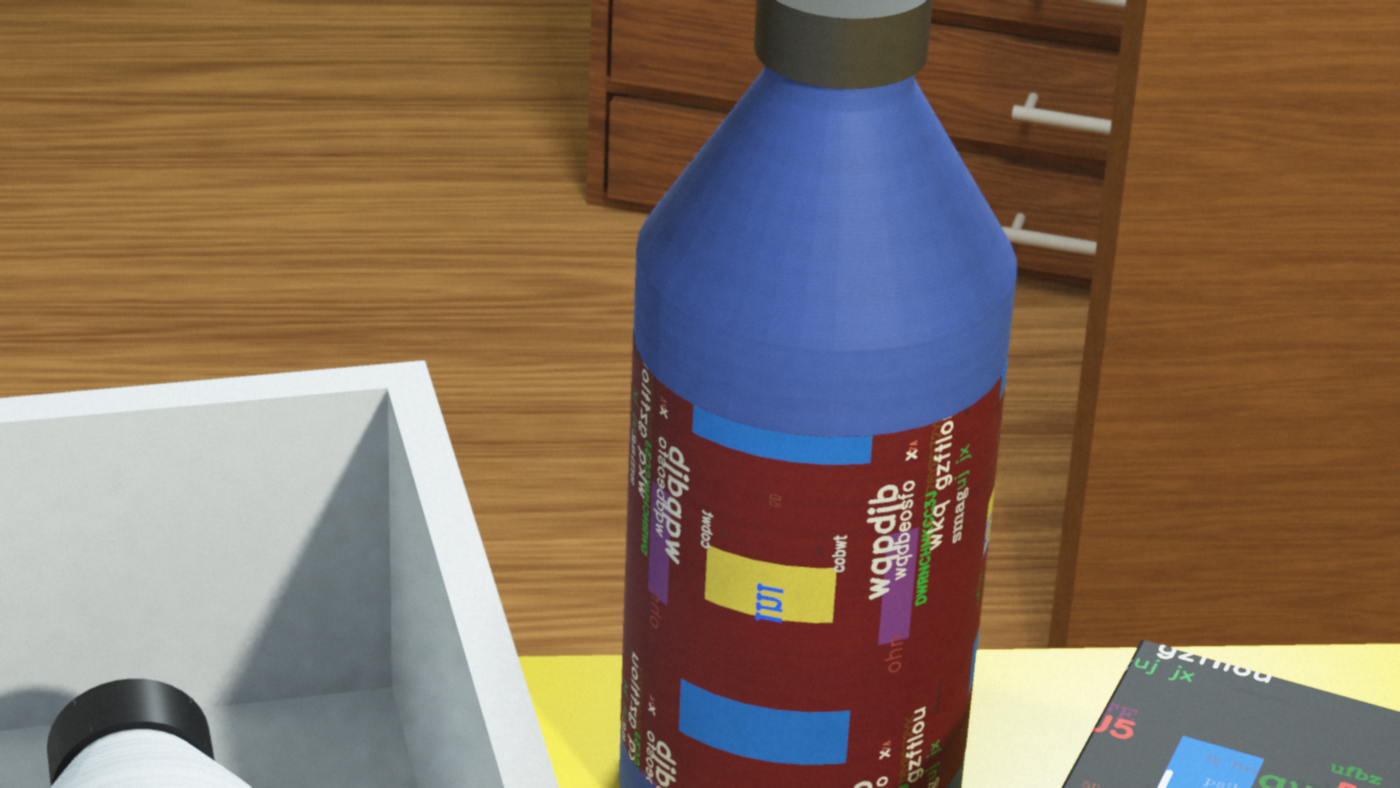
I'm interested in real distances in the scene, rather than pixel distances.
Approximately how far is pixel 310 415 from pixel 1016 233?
1895 mm

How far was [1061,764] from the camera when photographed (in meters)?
0.636

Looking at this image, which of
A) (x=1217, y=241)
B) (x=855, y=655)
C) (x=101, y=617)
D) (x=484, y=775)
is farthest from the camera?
(x=1217, y=241)

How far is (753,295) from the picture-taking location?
0.537 meters

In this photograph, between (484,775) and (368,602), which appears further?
(368,602)

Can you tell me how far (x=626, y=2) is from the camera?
2.497 meters

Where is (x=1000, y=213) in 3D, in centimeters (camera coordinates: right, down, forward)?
(23.8, -14.3, 250.1)

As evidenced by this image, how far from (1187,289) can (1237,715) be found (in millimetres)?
1315

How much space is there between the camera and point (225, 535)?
0.615 metres

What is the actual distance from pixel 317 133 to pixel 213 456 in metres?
2.124

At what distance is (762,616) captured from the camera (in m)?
0.566

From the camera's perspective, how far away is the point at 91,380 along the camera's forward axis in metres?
2.351

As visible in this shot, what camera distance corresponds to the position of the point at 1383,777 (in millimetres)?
529

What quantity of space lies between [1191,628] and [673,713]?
4.655 feet

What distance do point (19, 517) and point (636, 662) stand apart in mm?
121

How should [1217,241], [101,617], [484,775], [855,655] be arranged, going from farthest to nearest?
[1217,241] → [101,617] → [855,655] → [484,775]

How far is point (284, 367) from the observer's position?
7.800 ft

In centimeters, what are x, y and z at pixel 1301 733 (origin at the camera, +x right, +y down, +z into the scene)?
(10.3, 5.8, 53.9)

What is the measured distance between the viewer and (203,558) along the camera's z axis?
0.617 m

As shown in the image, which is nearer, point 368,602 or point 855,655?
point 855,655

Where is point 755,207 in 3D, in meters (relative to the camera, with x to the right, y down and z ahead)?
(0.009, -0.032, 0.538)

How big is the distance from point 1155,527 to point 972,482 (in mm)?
1381

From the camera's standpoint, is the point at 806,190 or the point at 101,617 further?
the point at 101,617
